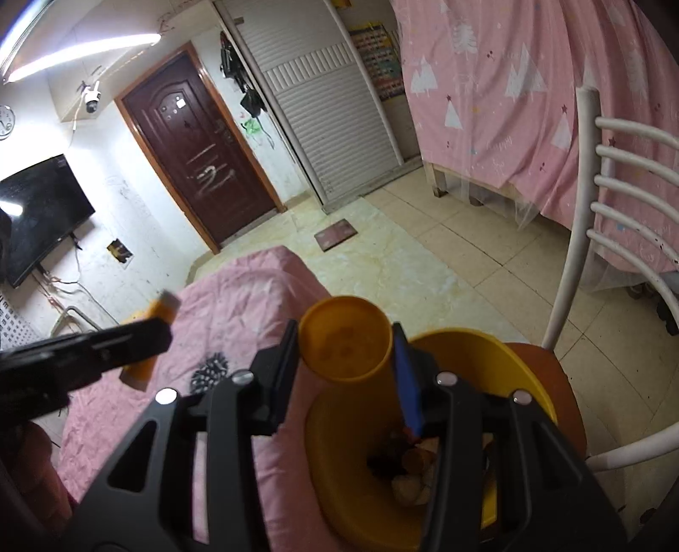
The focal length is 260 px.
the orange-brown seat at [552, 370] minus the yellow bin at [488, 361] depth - 0.08 m
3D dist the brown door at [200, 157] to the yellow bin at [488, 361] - 2.68 m
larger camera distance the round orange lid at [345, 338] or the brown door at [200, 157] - the brown door
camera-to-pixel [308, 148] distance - 1.78 m
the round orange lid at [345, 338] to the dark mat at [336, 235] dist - 1.71 m
